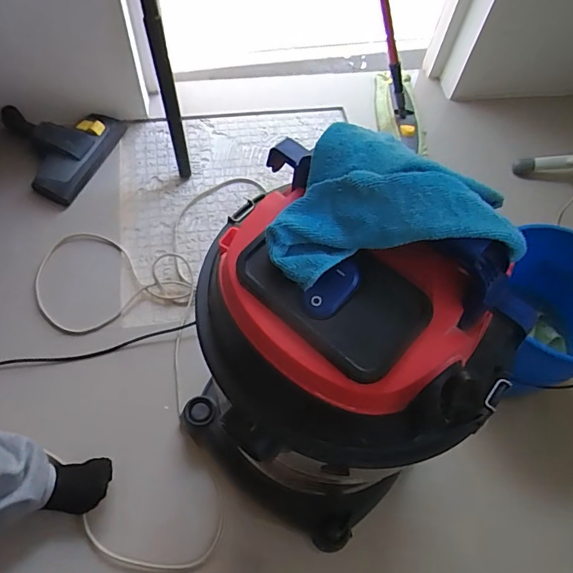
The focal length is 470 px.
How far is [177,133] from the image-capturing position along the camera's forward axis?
109.2 cm

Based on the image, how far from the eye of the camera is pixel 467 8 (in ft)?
4.079

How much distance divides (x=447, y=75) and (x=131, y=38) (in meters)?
0.842

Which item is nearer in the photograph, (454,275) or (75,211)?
(454,275)

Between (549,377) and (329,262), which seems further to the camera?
(549,377)

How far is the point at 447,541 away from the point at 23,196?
1.289 meters

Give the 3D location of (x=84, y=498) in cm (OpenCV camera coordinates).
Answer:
(-31.1, 32.7, 72.1)

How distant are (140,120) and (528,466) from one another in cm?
125.4

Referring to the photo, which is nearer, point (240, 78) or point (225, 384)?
point (225, 384)

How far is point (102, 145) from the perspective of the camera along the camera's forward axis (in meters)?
1.091

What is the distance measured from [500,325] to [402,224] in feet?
0.370

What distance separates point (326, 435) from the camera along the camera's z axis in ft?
1.334

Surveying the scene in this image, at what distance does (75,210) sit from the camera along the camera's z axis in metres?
1.047

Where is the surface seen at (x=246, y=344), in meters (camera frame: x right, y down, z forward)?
(-0.036, 0.053, 0.427)

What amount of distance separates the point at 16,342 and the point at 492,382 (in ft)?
2.698

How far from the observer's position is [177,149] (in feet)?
3.668

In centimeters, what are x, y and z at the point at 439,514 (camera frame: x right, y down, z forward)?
(38.7, 57.8, 118.9)

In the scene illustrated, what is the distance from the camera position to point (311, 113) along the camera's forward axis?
121.2 centimetres

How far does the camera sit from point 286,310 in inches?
14.38

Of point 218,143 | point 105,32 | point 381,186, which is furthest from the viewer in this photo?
point 218,143

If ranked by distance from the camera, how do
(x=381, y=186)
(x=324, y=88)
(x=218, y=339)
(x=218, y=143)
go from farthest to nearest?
(x=324, y=88) → (x=218, y=143) → (x=218, y=339) → (x=381, y=186)

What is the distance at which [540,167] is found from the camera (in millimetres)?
1150

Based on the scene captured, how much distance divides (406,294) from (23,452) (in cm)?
64.0
